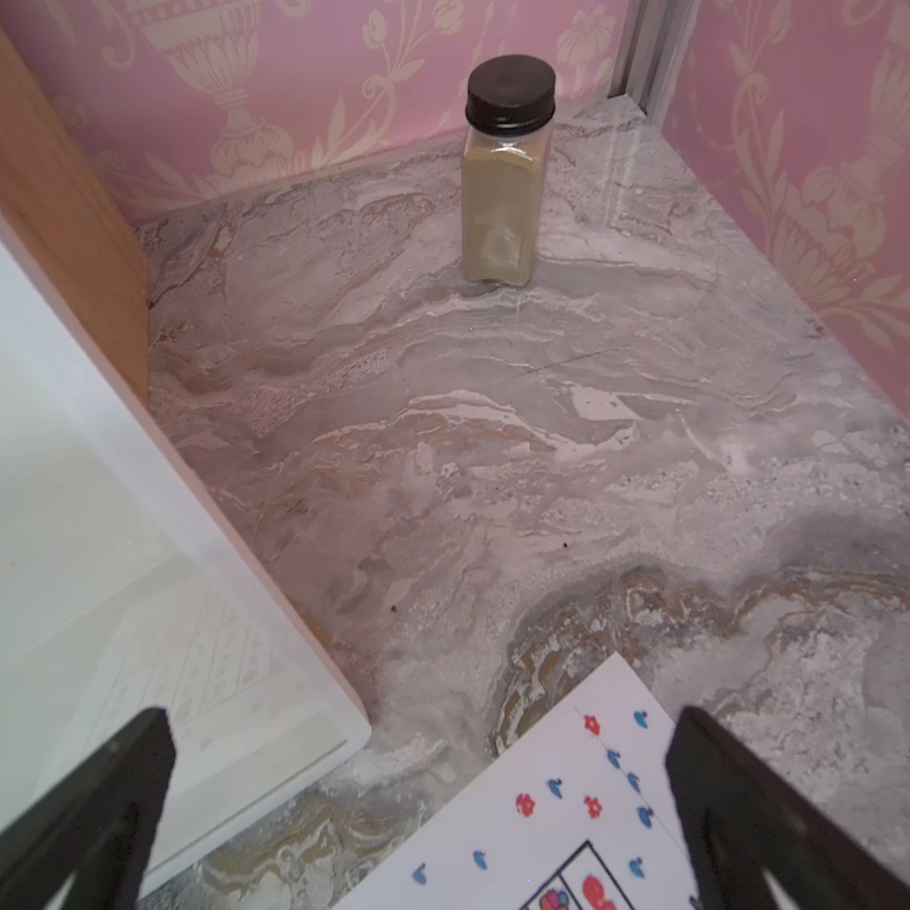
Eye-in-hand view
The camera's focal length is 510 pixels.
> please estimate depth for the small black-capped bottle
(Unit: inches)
10.4 inches
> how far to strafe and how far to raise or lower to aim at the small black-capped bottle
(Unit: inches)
Right: 1.8 inches; up: 3.5 inches
